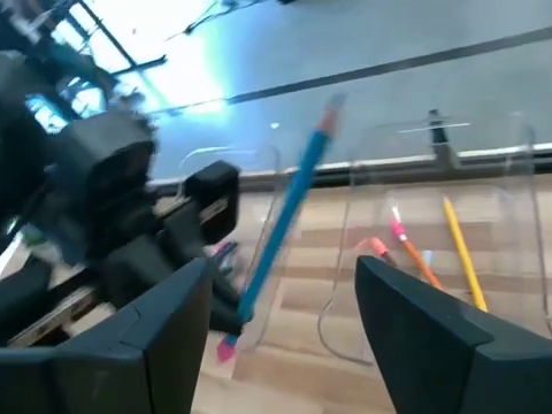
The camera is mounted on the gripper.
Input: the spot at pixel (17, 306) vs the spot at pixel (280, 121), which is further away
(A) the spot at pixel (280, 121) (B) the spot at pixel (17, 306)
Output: A
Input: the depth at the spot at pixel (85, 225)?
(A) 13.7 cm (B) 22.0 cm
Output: B
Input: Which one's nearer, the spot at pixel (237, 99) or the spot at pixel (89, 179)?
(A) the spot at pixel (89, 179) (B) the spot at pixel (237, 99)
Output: A
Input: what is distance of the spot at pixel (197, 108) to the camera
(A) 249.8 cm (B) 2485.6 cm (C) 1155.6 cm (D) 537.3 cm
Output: A
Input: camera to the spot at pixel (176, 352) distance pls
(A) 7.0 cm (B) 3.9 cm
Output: A
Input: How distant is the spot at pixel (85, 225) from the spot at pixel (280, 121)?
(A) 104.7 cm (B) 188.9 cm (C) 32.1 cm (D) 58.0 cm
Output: B
